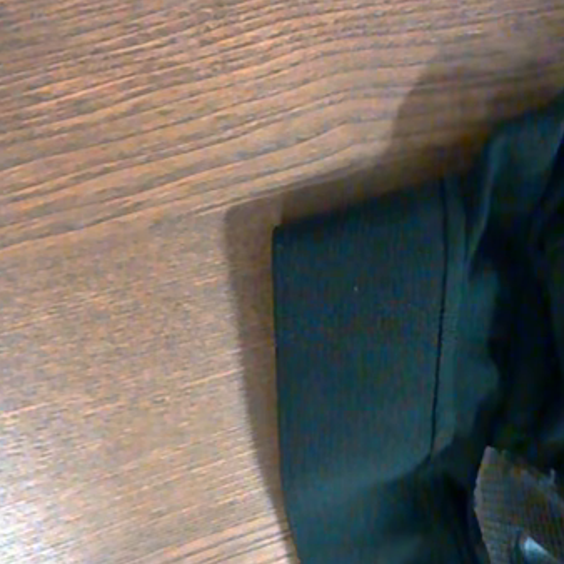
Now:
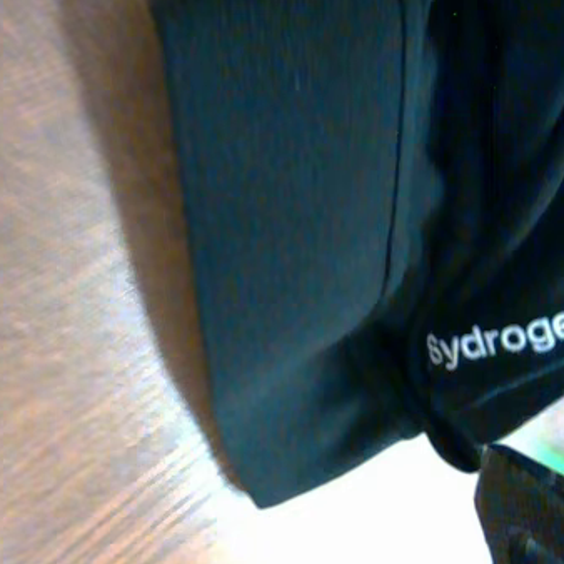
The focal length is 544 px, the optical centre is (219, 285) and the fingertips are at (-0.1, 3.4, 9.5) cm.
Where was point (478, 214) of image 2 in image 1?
[529, 406]
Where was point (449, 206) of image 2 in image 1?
[506, 396]
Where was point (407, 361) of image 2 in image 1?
[467, 517]
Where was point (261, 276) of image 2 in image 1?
[323, 407]
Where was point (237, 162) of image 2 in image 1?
[312, 329]
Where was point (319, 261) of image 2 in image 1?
[367, 407]
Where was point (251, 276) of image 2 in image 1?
[316, 405]
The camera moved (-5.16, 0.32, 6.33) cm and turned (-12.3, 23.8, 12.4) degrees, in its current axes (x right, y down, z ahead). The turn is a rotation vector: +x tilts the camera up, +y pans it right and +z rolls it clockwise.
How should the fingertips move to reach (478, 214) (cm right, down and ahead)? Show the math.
Match in image 1: (529, 406)
Lens distortion: small
Without the rotation = (529, 406) rotated by (12.3, -23.8, -12.4) degrees = (278, 242)
Disparity in x = 278 - 478 = -200 px
Pixels from centre = 278 - 219 = 59 px
Depth = (focal length * move right - pixels from centre * move ahead) / disparity = (544 * (-5.16) - 59 * 6.33) / (-200) = (-2807.04 - 373.47) / (-200) = -3180.51 / (-200) = 15.9 cm
Right of the camera = (x - centre x) * depth / focal length = (478 - 219) * 15.9 / 544 = 7.6 cm
Down from the camera = (y - centre y) * depth / focal length = (214 - 285) * 15.9 / 544 = -2.1 cm
From the fingertips = (right, down, depth) - fingertips = (7.6, -2.1, 15.9) - (-0.1, 3.4, 9.5) = (7.7, -5.5, 6.4) cm
Is that point where the fingertips would close? no
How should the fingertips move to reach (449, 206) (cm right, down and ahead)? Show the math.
Match in image 1: (506, 396)
Lens distortion: small
Without the rotation = (506, 396) rotated by (12.3, -23.8, -12.4) degrees = (259, 238)
Disparity in x = 259 - 449 = -190 px
Pixels from centre = 259 - 219 = 40 px
Depth = (focal length * move right - pixels from centre * move ahead) / disparity = (544 * (-5.16) - 40 * 6.33) / (-190) = (-2807.04 - 253.2) / (-190) = -3060.24 / (-190) = 16.1 cm
Right of the camera = (x - centre x) * depth / focal length = (449 - 219) * 16.1 / 544 = 6.8 cm
Down from the camera = (y - centre y) * depth / focal length = (206 - 285) * 16.1 / 544 = -2.3 cm
From the fingertips = (right, down, depth) - fingertips = (6.8, -2.3, 16.1) - (-0.1, 3.4, 9.5) = (6.9, -5.7, 6.6) cm
Is that point where the fingertips would close? no
